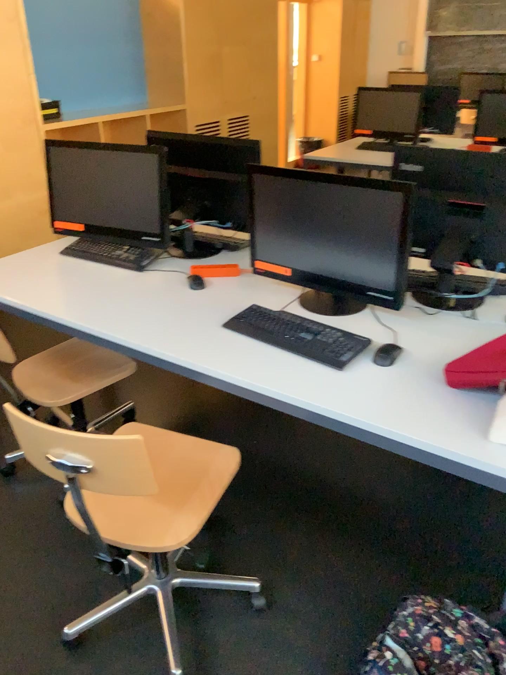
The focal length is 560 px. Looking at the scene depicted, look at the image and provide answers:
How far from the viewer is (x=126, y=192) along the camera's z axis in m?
2.24

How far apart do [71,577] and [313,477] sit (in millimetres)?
954

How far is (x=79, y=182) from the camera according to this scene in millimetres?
2324

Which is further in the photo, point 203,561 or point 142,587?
point 203,561

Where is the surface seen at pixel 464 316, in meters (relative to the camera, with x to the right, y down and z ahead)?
(0.70, -0.05, 1.84)

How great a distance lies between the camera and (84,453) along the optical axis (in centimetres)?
118

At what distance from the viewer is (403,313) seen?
186 cm

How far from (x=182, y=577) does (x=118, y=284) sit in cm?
108

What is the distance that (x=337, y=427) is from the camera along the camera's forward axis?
1387mm

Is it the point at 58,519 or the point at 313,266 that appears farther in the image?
the point at 58,519

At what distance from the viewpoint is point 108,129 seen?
418 cm

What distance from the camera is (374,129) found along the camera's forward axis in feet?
15.4

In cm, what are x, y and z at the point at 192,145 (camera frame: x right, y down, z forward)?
(-25, -79, 239)

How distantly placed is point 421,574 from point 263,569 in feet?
1.67

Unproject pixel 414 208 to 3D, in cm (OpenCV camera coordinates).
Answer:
(57, -43, 197)

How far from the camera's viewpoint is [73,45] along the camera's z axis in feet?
14.3

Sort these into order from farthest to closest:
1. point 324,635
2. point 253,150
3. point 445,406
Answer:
point 253,150
point 324,635
point 445,406

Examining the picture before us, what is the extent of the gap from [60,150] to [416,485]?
6.47 feet

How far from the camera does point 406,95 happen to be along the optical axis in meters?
4.50

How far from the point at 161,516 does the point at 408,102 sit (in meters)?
4.12

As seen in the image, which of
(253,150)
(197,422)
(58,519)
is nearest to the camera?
(58,519)

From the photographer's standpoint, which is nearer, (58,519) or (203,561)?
(203,561)

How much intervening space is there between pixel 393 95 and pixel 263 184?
10.6 feet
